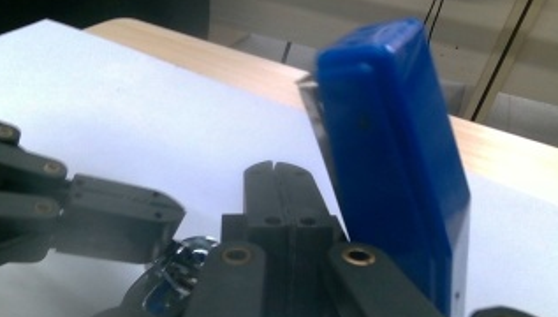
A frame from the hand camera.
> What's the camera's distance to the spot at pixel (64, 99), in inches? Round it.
11
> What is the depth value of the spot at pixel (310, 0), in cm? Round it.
133
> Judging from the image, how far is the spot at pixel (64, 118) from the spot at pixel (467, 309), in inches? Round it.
10
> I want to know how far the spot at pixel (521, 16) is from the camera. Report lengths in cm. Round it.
113
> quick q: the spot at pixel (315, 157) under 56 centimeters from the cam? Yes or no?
yes
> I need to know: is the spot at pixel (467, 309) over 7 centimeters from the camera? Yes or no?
yes
